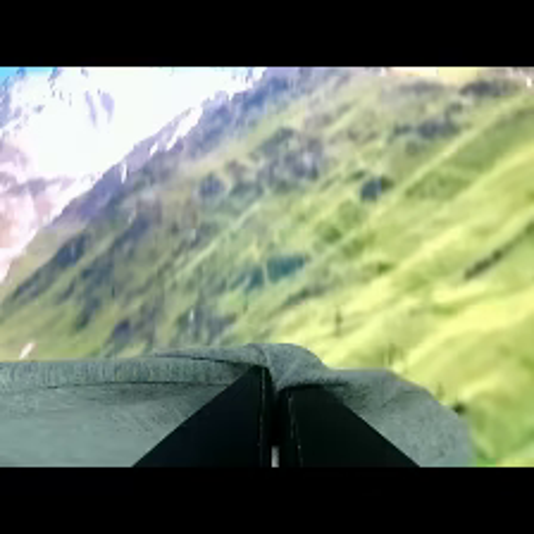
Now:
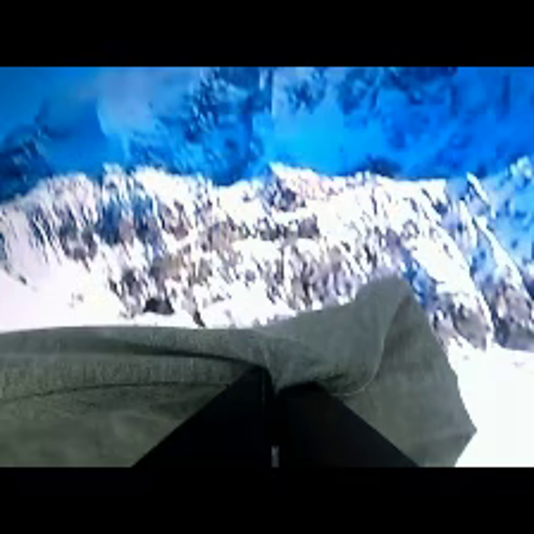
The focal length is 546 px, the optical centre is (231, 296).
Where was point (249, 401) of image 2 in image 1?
on the gripper
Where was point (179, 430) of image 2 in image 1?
on the gripper
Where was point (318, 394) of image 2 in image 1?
on the gripper
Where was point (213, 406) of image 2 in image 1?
on the gripper
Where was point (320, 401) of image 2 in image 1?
on the gripper
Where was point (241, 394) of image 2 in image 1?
on the gripper
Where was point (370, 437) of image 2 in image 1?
on the gripper
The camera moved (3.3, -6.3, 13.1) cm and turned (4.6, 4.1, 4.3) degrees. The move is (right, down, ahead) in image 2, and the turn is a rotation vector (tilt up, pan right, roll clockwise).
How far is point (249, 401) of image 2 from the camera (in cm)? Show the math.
In image 1: it moves with the camera, so can't triangulate
Estimated depth ≈ 13.1 cm
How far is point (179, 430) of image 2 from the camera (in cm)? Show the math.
In image 1: it moves with the camera, so can't triangulate
Estimated depth ≈ 11.4 cm
